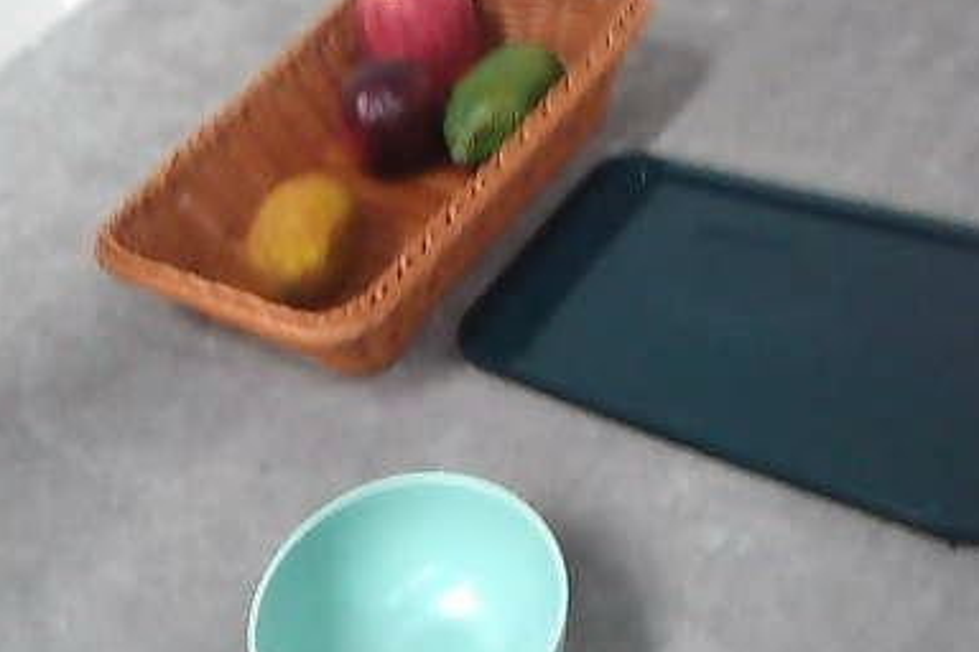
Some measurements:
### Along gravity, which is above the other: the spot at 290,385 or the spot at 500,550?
spot at 500,550

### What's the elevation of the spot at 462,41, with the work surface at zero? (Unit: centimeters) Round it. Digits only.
5

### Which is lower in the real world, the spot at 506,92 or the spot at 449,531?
spot at 449,531

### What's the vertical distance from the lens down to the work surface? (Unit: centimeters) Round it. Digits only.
40

